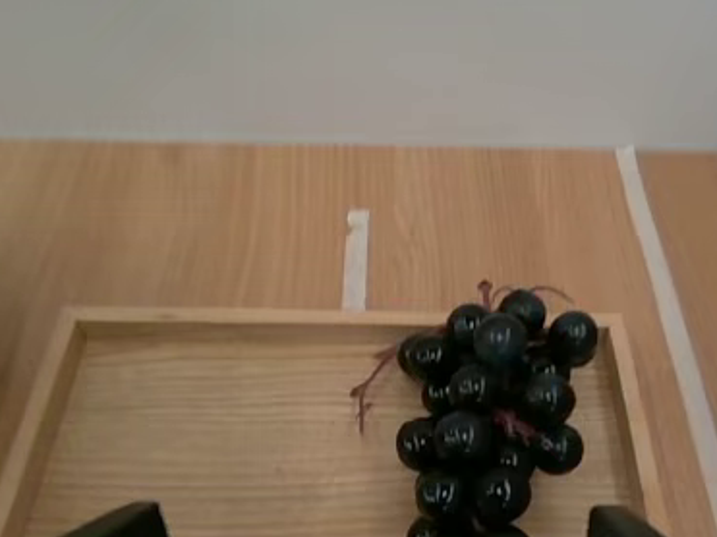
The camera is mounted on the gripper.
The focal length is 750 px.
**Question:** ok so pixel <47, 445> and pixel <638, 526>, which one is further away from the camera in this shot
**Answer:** Pixel <47, 445> is deeper.

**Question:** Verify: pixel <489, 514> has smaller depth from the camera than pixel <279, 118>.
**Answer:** Yes.

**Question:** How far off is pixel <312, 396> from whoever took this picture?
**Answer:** Estimated at 13.3 in.

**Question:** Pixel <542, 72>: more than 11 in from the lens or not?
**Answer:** Yes.

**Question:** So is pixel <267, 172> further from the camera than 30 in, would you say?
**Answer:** No.

